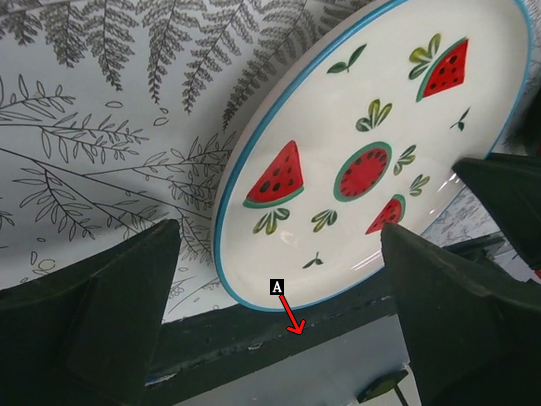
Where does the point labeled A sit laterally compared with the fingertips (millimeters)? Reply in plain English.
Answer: Should be 17 millimeters right.
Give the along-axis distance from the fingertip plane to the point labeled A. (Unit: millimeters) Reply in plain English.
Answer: 30 millimeters or so.
